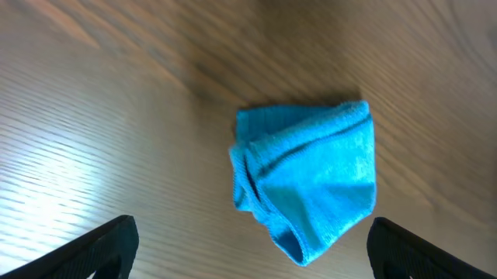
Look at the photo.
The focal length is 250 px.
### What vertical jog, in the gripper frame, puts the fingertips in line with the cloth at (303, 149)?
down: 1 inch

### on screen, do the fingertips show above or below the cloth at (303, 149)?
below

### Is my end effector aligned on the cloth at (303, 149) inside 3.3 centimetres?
nope

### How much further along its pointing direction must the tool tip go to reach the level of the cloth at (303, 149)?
approximately 5 inches

